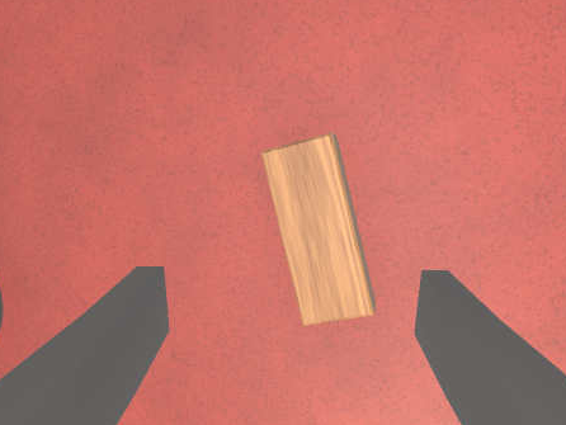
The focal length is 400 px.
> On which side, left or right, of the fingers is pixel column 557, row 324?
Right
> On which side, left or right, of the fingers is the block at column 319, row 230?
Right
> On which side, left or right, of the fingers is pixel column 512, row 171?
Right
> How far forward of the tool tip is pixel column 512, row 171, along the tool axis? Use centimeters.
Roughly 9.8 centimeters
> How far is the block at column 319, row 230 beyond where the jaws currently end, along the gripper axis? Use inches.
Roughly 3.7 inches
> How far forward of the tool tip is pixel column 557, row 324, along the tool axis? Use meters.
Roughly 0.078 meters
